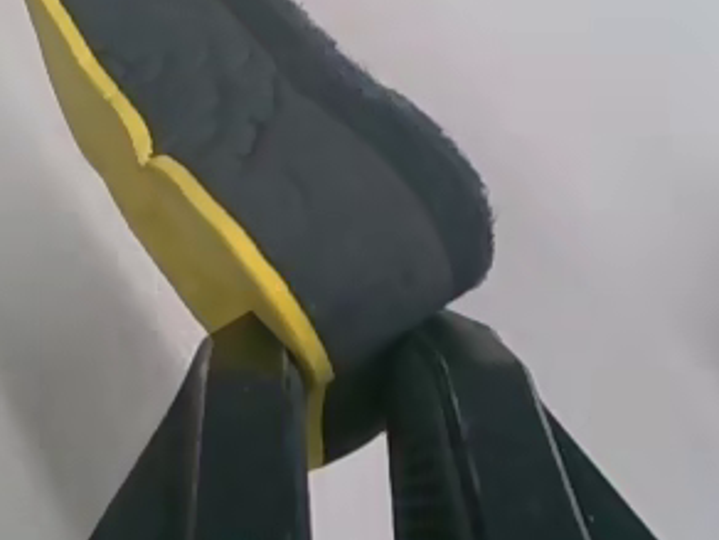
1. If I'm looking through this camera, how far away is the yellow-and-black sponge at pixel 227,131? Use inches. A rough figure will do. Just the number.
4
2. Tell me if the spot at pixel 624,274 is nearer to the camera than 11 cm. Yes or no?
no
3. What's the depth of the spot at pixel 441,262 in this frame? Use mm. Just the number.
93
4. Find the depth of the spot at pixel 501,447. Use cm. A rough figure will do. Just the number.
7
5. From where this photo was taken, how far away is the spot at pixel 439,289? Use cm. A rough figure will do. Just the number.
9
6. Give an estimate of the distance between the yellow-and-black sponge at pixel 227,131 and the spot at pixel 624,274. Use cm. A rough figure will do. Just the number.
12
